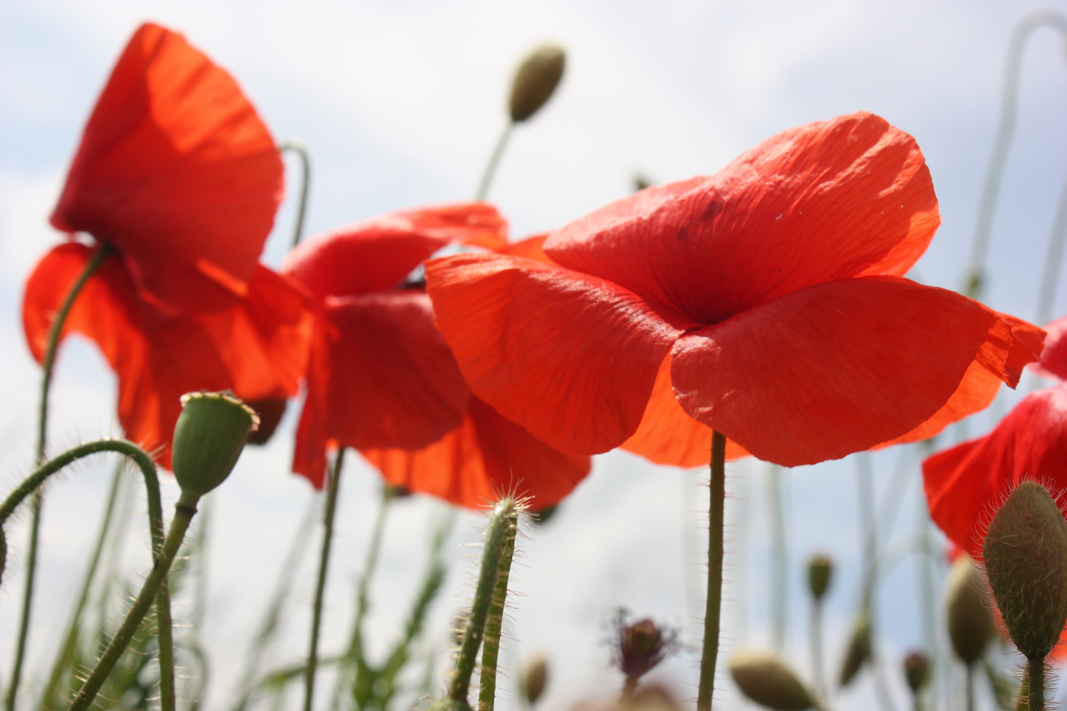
From the viewpoint of this photo, the red poppy flower near (738, 313) is 18.6 centimetres away.
Out of the green seed pod near (968, 609) and the poppy petal near (765, 222), the one that is bigger in person is the poppy petal.
Looking at the green seed pod near (968, 609) and the poppy petal near (765, 222), what sits nearer the lens is the poppy petal.
The true length of the red poppy flower near (738, 313), not its pixel size, is 7.6 centimetres.
